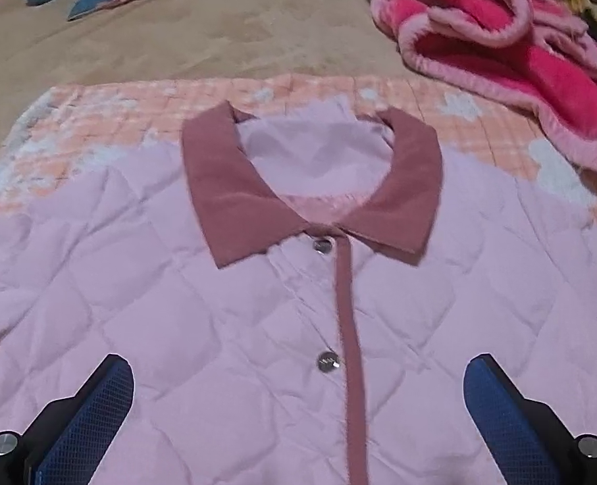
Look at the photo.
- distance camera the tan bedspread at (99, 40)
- 62.2 centimetres
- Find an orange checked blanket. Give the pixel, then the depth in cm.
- (494, 113), 47.0 centimetres
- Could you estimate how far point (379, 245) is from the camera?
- 31.3 centimetres
